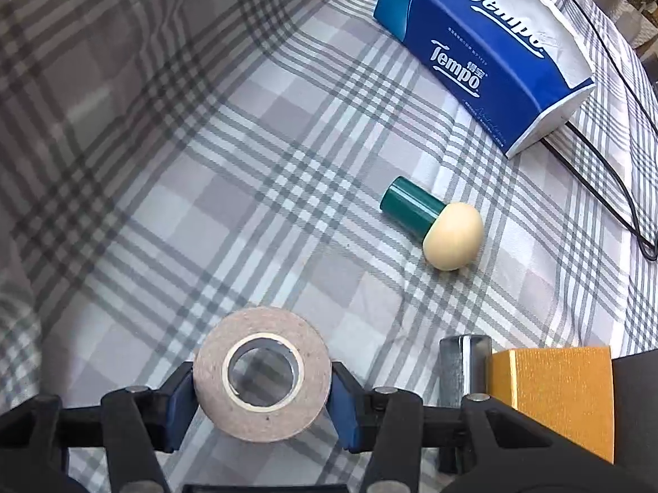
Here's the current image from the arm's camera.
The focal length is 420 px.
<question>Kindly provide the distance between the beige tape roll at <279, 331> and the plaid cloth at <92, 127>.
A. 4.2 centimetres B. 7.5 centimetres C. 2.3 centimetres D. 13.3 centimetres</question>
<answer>D.</answer>
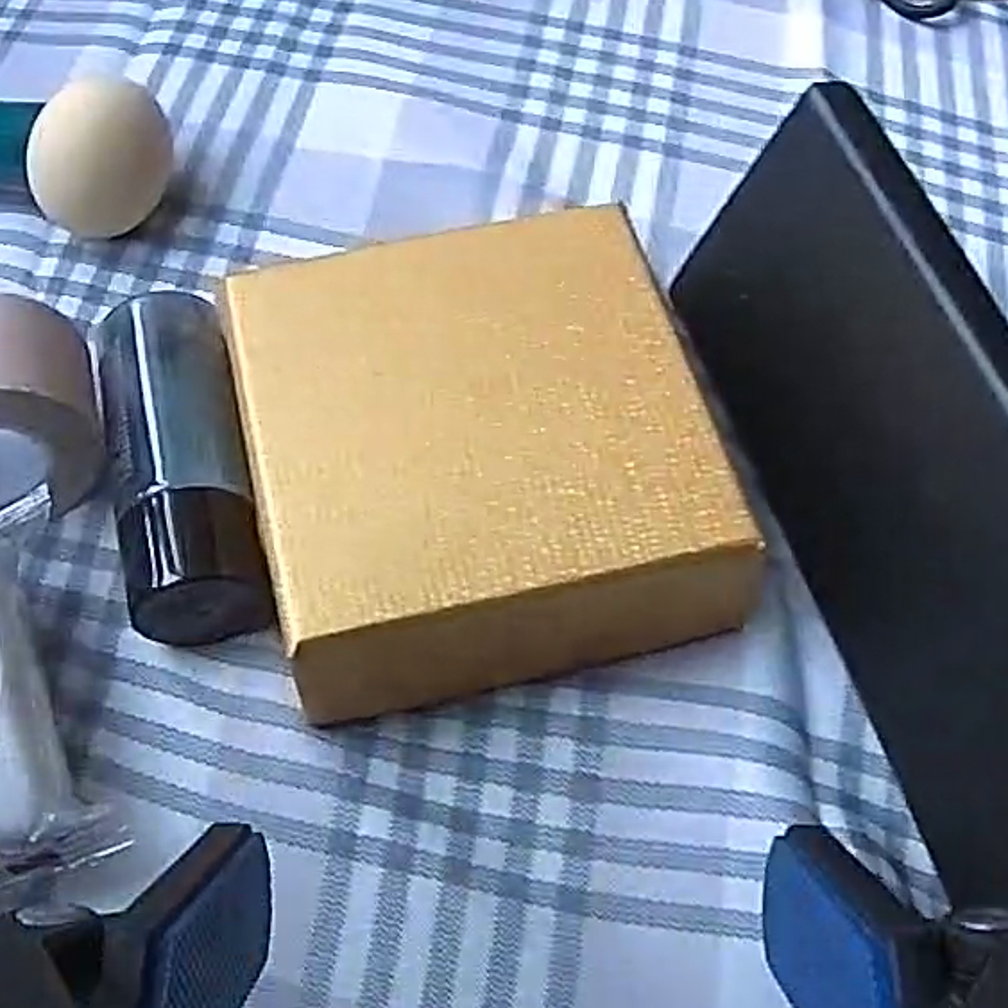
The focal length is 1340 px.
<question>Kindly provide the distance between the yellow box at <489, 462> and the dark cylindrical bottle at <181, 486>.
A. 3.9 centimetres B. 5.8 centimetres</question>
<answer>B.</answer>
